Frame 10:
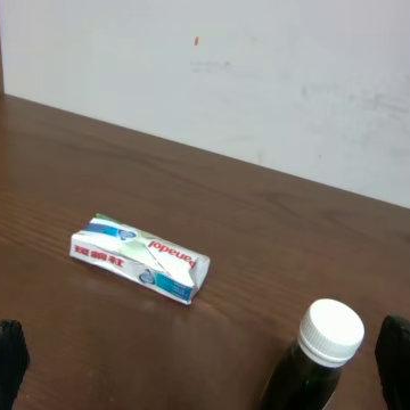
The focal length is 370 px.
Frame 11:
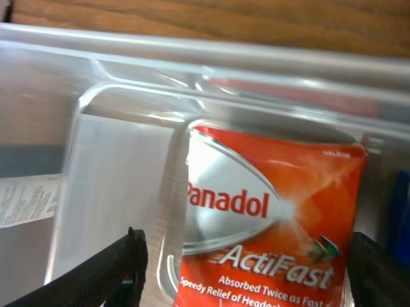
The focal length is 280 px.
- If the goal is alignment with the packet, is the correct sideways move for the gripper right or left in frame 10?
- left
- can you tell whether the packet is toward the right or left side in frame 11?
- right
